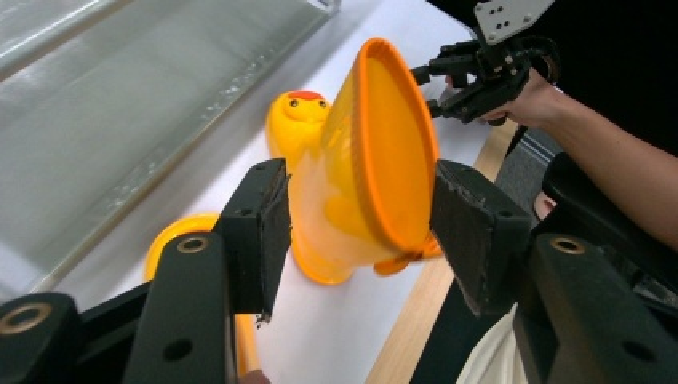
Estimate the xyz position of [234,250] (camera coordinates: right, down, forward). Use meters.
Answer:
(-0.024, 0.013, 0.079)

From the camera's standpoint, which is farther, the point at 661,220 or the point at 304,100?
the point at 661,220

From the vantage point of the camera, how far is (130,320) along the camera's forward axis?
0.228 feet

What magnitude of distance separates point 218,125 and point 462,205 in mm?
331

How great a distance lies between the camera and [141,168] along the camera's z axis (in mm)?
331

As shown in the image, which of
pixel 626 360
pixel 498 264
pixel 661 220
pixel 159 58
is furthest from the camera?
pixel 661 220

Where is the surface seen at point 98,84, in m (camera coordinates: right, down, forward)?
(-0.244, -0.110, 0.349)

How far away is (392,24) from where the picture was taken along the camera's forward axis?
50.2cm

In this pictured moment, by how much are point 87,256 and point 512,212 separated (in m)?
0.340

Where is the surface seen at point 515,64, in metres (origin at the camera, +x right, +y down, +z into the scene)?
(0.177, -0.128, 0.347)

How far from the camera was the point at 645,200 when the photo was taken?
1.382 feet

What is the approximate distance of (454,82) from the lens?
1.384 ft

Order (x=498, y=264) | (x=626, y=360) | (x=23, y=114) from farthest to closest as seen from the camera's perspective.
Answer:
(x=23, y=114) > (x=498, y=264) > (x=626, y=360)

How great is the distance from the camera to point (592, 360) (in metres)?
0.049

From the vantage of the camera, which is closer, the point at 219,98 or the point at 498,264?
the point at 498,264

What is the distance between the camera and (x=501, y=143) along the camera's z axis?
0.486 m

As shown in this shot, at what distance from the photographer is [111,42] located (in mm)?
369

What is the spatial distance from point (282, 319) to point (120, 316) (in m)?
0.264

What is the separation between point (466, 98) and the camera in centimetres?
37.2

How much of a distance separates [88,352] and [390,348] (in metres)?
0.314

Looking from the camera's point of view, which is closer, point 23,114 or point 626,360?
point 626,360

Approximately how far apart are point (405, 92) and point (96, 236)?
285mm

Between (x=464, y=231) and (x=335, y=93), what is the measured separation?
0.364m
